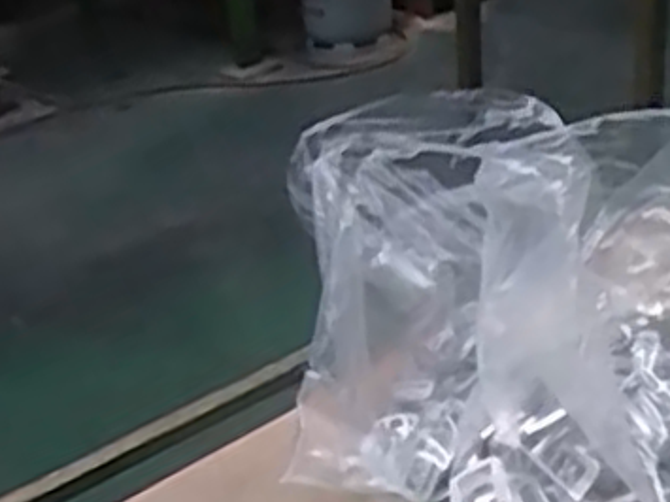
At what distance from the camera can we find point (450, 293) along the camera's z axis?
0.77 metres

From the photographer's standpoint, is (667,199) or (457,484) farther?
(667,199)

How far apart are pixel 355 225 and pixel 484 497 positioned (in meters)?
0.20

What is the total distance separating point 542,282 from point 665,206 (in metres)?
0.12

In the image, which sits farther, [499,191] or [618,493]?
[499,191]

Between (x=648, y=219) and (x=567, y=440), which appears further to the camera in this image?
(x=648, y=219)

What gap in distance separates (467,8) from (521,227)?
2.03 m

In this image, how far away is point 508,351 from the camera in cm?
67.3

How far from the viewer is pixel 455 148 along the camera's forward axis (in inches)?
31.28

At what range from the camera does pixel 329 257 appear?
733mm

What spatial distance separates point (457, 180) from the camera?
2.628ft

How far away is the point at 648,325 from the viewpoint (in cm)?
71.7

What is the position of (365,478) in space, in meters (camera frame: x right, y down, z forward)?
(0.018, 0.135, 0.666)

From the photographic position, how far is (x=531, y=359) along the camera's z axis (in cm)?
67.4

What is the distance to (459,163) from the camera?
0.80 metres

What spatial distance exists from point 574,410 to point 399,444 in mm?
123

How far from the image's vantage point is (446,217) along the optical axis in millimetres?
765

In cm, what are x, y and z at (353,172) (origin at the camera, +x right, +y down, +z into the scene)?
(1.3, -5.4, 77.8)

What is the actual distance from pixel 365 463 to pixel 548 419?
0.12m

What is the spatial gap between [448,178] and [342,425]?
0.671 feet

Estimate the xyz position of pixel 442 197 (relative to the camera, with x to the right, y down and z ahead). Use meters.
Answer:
(0.075, -0.038, 0.794)
